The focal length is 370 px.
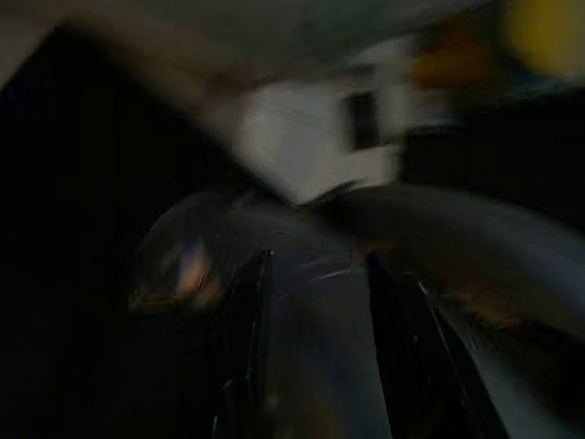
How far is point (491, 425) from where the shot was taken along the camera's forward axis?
6.7 centimetres

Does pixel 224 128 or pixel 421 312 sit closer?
pixel 421 312

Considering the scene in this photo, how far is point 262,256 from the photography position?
0.103m

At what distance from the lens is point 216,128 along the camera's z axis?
742 mm

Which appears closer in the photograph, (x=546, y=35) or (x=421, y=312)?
(x=421, y=312)

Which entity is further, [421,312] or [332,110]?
[332,110]

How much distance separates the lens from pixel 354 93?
0.853 meters

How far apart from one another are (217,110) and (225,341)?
0.723m

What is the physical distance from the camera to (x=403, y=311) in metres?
0.085

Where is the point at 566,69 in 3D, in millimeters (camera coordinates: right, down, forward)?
(625, -341, 838)

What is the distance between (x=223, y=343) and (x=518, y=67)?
3.391 ft

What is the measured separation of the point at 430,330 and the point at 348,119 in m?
0.830

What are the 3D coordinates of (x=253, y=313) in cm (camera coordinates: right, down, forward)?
(-0.9, 2.1, 8.4)

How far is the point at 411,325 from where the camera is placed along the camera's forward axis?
0.261 ft

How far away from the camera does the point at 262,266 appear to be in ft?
0.325

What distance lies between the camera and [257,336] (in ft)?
0.257

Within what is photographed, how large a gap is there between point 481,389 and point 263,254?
0.060 meters

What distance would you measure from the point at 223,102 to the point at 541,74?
73.7 cm

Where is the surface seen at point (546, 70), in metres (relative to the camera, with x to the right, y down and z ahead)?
(0.585, -0.342, 0.846)

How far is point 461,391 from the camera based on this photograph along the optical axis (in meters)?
0.064

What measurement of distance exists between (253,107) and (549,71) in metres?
0.686
